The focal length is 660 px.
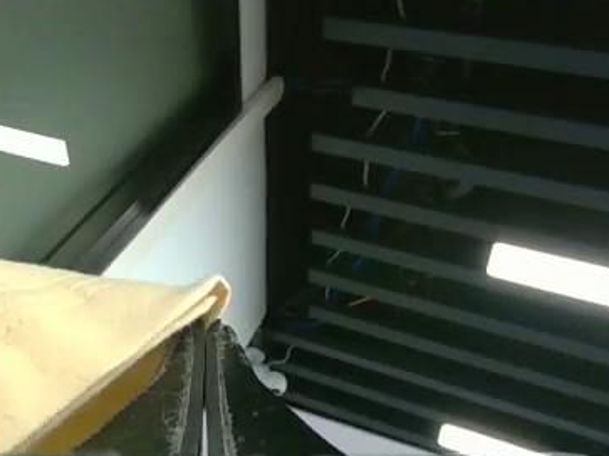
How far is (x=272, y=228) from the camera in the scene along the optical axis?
1.77 meters

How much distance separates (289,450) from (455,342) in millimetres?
1772

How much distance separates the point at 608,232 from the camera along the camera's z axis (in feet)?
4.90

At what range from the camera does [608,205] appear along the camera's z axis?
1384 mm

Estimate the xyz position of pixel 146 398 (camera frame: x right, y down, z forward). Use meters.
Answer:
(-0.024, 0.026, 0.098)

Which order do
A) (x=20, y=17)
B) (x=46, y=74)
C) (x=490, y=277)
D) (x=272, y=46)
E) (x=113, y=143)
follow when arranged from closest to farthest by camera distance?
(x=20, y=17)
(x=46, y=74)
(x=113, y=143)
(x=272, y=46)
(x=490, y=277)

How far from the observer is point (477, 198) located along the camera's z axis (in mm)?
1559

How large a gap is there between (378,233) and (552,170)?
0.45 meters

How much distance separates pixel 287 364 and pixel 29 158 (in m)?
1.29

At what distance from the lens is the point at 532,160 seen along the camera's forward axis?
1.43 m

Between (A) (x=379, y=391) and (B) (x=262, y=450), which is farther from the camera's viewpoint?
(A) (x=379, y=391)

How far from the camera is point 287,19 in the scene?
4.624 feet

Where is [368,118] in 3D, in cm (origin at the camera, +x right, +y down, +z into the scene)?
(13.8, -24.4, 150.6)

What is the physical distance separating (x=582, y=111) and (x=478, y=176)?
0.755 feet

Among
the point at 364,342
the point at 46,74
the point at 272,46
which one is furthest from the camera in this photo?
the point at 364,342

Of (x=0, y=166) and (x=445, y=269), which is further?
(x=445, y=269)

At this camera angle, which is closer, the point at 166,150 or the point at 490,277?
the point at 166,150

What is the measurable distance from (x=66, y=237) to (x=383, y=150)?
75.6cm

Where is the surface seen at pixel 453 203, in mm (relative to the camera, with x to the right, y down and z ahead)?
(337, -54, 1566)

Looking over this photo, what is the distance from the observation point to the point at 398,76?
56.13 inches

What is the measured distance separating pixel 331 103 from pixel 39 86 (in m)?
0.78

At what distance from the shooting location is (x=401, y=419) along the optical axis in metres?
2.01

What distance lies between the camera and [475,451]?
76.18 inches
